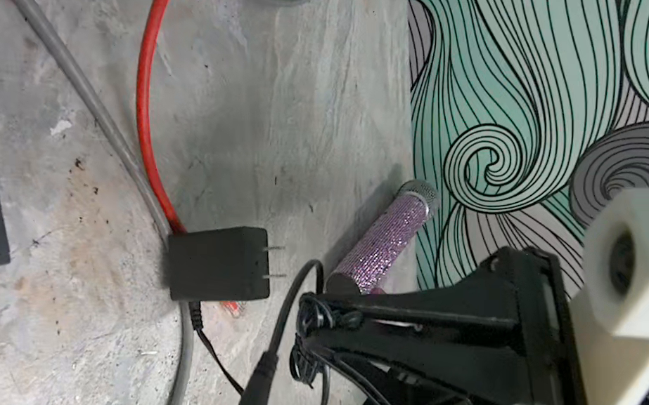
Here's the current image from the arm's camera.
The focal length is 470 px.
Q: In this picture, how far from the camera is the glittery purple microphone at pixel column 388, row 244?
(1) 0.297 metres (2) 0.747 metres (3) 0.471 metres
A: (3) 0.471 metres
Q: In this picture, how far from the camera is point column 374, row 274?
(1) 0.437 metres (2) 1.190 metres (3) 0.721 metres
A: (1) 0.437 metres
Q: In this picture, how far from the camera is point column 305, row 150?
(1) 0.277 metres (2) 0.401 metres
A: (2) 0.401 metres
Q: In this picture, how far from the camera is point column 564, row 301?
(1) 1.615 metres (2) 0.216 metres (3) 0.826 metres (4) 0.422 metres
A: (2) 0.216 metres
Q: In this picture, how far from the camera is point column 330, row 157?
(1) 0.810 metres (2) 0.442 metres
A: (2) 0.442 metres
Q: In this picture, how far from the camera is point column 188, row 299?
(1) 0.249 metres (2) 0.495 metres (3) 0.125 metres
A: (1) 0.249 metres
